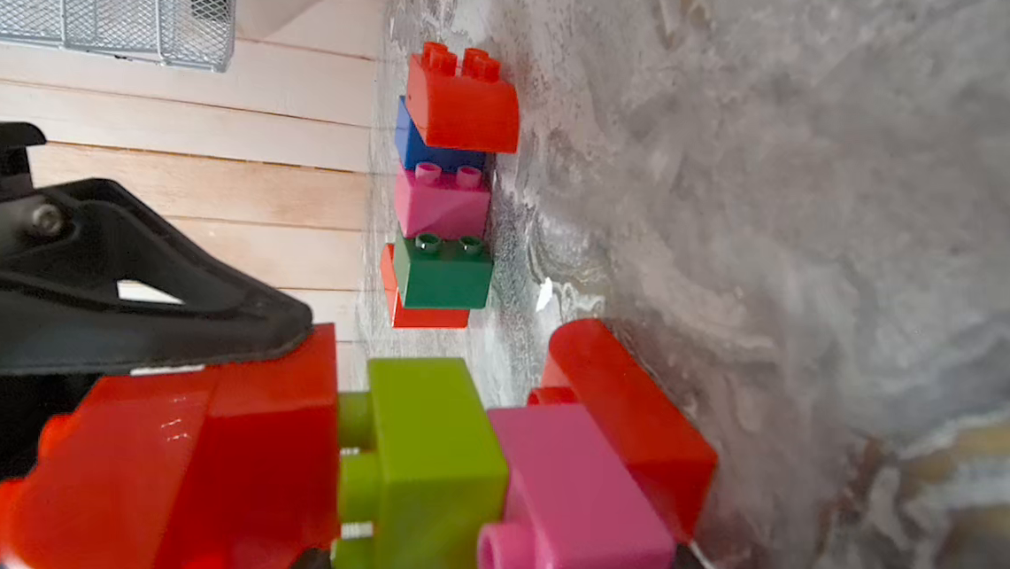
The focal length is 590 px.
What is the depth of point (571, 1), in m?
0.17
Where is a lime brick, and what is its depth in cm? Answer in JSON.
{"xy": [424, 480], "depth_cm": 8.7}
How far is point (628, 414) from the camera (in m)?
0.11
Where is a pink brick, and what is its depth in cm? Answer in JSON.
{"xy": [577, 554], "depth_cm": 7.8}
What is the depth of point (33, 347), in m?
0.10
